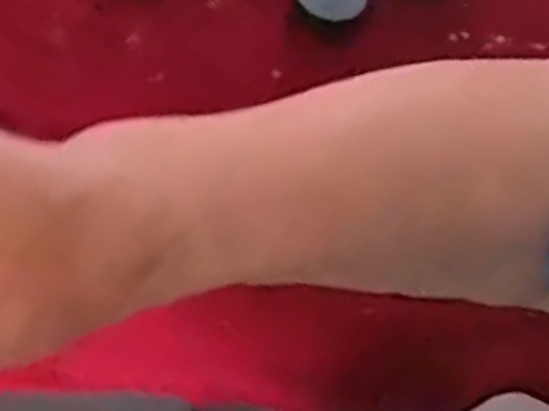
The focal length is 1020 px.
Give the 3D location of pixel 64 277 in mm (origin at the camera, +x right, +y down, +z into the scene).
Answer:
(-48, 16, 231)

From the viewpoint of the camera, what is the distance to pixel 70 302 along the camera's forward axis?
9.04 inches

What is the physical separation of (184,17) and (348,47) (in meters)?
0.075

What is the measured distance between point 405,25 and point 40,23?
0.538 ft

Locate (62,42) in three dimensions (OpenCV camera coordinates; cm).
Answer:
(-9.5, -7.3, 44.5)

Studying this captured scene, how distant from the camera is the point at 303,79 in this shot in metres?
0.444

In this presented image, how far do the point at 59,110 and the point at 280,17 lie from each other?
0.353 ft

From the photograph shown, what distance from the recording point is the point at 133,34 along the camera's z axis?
454mm

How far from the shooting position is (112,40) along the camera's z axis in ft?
1.482

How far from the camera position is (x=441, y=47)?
0.462m

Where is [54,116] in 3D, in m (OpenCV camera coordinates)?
(-0.096, -0.039, 0.438)

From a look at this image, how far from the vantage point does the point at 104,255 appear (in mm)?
243

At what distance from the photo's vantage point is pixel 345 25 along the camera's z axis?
457 millimetres

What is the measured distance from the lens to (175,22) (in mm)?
455

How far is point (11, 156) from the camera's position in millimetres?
235
